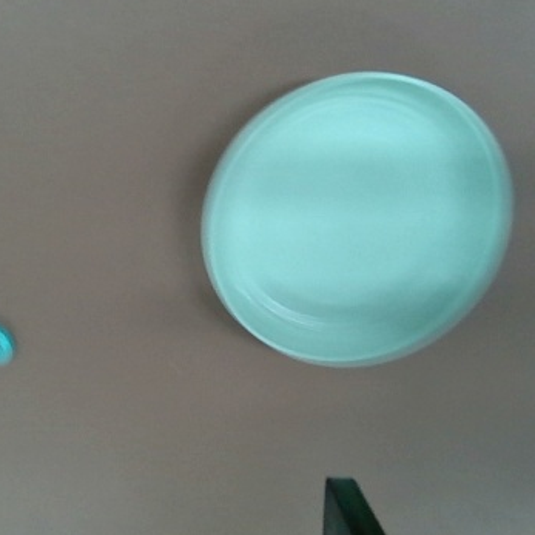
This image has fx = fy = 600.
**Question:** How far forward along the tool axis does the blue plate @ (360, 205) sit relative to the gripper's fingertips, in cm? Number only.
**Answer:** 25.1

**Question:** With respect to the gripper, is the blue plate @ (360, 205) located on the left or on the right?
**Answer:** right

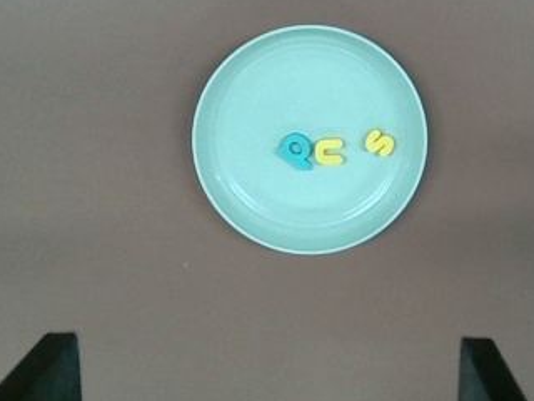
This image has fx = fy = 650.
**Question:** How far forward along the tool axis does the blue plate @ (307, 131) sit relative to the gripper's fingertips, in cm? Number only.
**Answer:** 40.2

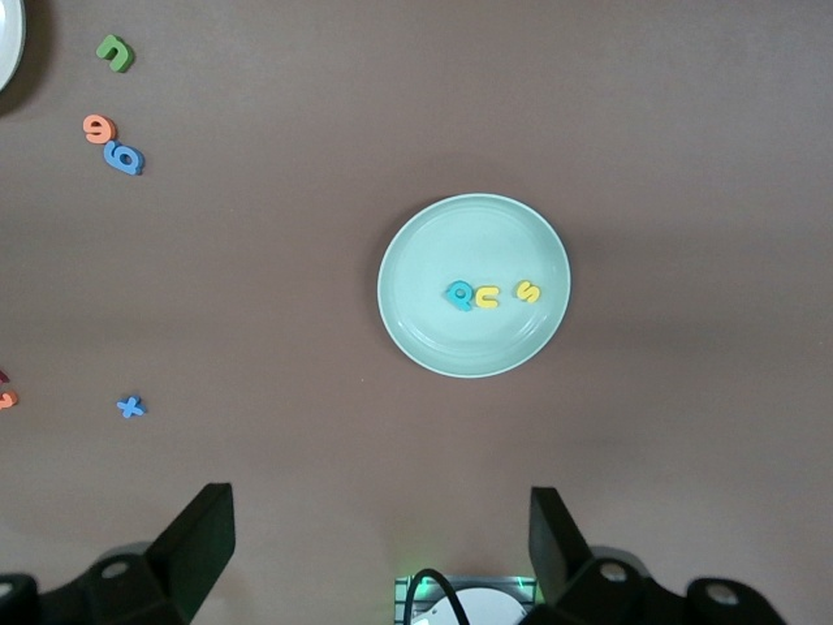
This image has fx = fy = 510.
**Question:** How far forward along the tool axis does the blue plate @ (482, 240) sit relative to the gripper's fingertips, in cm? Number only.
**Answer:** 36.7

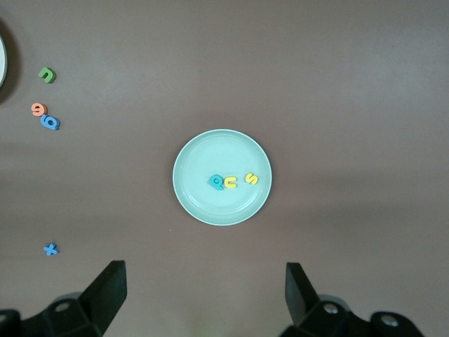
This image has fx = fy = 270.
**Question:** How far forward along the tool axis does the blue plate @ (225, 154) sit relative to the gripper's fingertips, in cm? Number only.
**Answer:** 39.8

